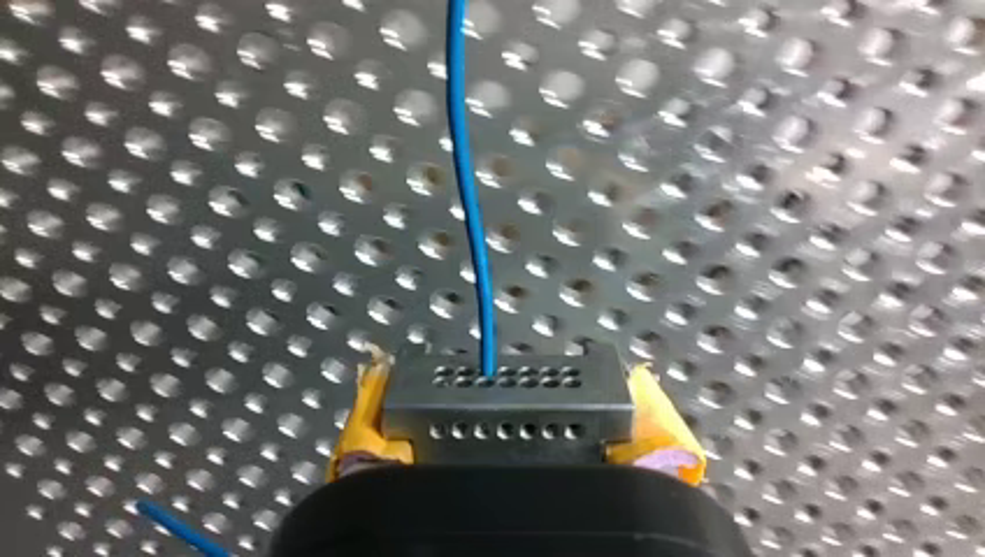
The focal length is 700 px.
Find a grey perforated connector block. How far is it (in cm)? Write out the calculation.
Pixel: (537, 414)
Opposite edges: (384, 403), (630, 403)
Apparent size = 630 − 384 = 246 px
Real size ≈ 4.1 cm
Distance from the camera = focal length × real size / apparent size = 700 × 4.1 / 246 = 11.7 cm
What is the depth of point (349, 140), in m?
0.197
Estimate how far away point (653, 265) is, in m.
0.205
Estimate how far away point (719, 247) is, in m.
0.201
